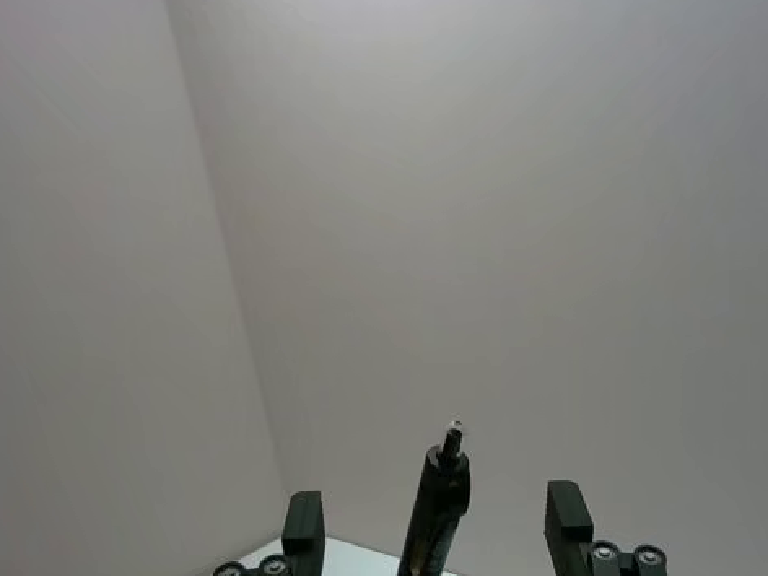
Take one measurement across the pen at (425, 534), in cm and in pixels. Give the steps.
Real size ≈ 1.2 cm
Edges: (406, 530), (451, 541)
Apparent size = √((451 − 406)² + (541 − 530)²) = 46 px
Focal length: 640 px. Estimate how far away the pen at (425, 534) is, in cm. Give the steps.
Depth = focal length × real size / apparent size = 640 × 1.2 / 46 = 16.7 cm
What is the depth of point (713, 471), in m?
0.51
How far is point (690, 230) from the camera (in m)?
0.48
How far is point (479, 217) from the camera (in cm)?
61.5
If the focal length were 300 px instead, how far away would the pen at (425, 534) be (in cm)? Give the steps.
Depth = focal length × real size / apparent size = 300 × 1.2 / 46 = 7.8 cm
